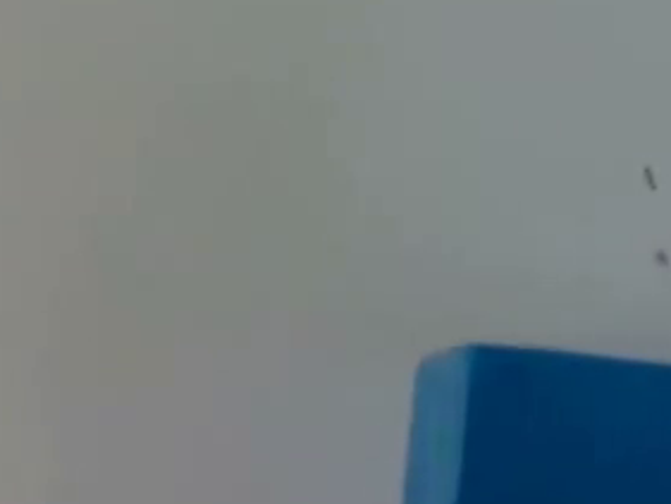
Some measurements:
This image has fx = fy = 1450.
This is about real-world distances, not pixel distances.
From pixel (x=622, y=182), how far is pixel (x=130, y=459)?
0.076 meters

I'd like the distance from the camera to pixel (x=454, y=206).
0.202 meters

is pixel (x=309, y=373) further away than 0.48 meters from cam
no

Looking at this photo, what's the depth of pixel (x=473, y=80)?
0.205 meters

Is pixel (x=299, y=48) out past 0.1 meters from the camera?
yes

